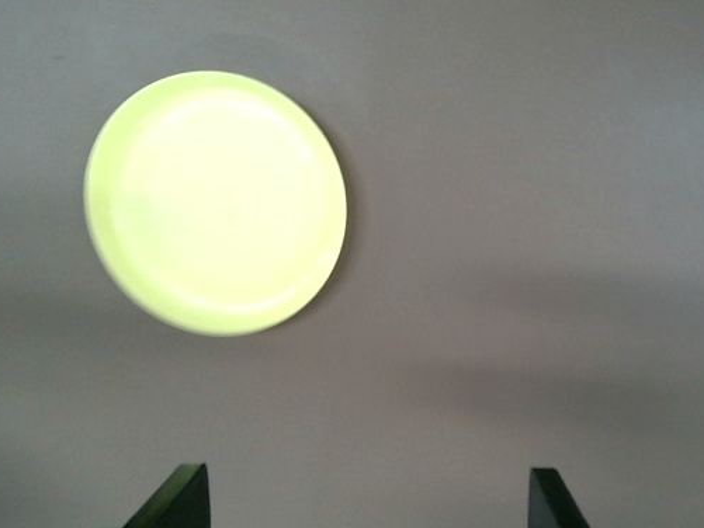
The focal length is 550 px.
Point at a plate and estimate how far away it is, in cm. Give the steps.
Position in the image: (218, 211)
Endpoints: (215, 72), (215, 334)
Size in pixels = 334 - 72 = 262 px
Real size ~ 18.7 cm
Distance from the camera = focal length * real size / size in pixels = 550 * 18.7 / 262 = 39.3 cm
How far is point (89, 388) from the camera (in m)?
0.429
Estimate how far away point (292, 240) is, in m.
0.398
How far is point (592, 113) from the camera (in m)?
0.383
